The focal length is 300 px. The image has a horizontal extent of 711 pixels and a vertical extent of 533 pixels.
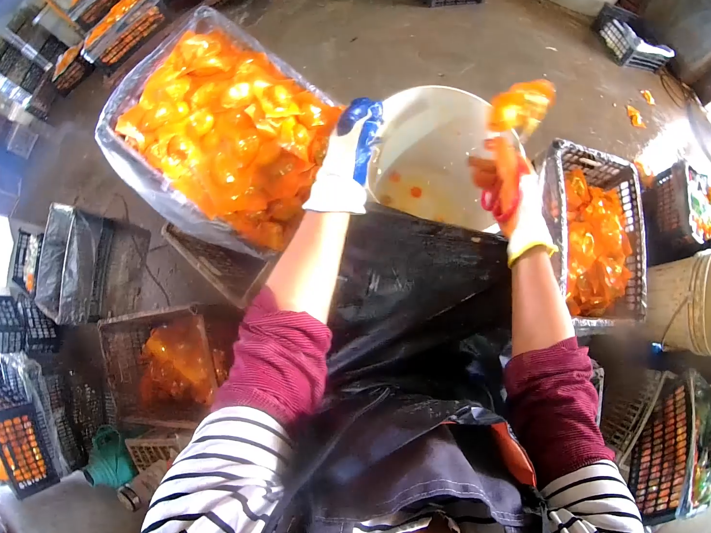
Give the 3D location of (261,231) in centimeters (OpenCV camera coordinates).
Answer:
(-17.7, -6.6, 54.0)

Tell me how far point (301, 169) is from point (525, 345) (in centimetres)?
45.2

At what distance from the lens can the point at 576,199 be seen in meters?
0.62

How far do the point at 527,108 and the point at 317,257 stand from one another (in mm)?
347

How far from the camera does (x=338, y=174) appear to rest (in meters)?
0.33

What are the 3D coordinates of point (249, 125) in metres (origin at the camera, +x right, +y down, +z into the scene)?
(-0.193, -0.253, 0.468)

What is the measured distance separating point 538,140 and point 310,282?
1.06m

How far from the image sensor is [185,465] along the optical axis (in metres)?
0.14

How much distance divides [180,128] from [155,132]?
0.161 ft

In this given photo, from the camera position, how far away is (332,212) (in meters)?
0.34

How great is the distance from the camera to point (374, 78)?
90.9cm

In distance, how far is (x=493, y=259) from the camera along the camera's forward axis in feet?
1.19

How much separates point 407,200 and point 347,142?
498 mm

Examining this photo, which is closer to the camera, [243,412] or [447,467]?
[447,467]

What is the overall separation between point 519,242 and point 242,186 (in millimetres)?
462

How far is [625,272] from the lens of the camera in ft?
1.80

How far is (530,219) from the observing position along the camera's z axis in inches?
12.56

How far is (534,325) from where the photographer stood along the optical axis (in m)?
0.29

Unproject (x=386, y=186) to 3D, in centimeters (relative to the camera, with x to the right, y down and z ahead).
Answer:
(8.3, -21.7, 79.0)
